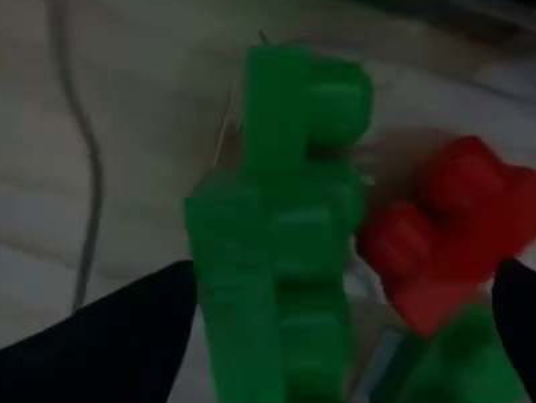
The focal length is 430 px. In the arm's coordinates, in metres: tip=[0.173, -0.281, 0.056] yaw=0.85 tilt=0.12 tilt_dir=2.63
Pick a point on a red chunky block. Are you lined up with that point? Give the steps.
Red chunky block: pixel (435, 250)
Going straight down, the gripper lands at: (344, 266)
Gap right in the image ≈ 0.030 m
Gap up in the image ≈ -0.002 m
Image right, in the arm's axes = (cos(yaw), sin(yaw)) = (cos(0.85), sin(0.85)) = (0.660, 0.751)
Image up, in the arm's axes = (-sin(yaw), cos(yaw)) = (-0.751, 0.660)
Move = gap right × image right + gap up × image up = 0.030 × (0.660, 0.751) + (-0.002) × (-0.751, 0.660) = (0.021, 0.021) m
Target = tip + move = (0.173, -0.281) + (0.021, 0.021) = (0.194, -0.260) m
Distance to move = √(0.021² + 0.021²) = 0.030 m
Lined up (within 0.02 m)? 0.030 ≥ 0.02, so no
